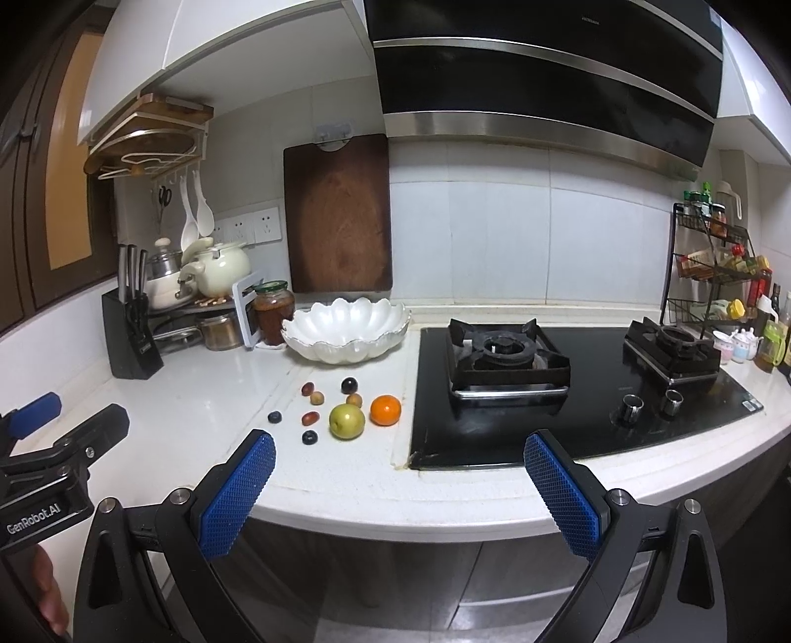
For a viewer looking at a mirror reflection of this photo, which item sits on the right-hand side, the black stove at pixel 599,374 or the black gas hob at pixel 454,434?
The black gas hob.
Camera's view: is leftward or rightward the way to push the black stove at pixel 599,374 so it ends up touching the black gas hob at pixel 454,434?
Leftward.
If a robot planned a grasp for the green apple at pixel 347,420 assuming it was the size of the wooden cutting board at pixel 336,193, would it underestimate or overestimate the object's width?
Overestimate.
